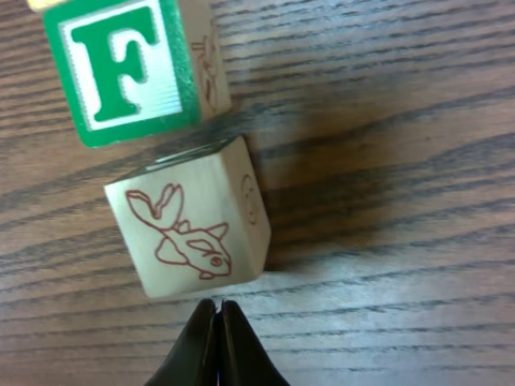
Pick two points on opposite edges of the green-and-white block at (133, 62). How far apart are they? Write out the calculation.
True size ≈ 3.7 cm
Edge pixels: (61, 78), (217, 44)
Size in the image = √((217 − 61)² + (78 − 44)²) = 160 px
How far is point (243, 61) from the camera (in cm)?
9.4
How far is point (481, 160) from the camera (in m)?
0.09
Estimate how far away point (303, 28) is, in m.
0.09
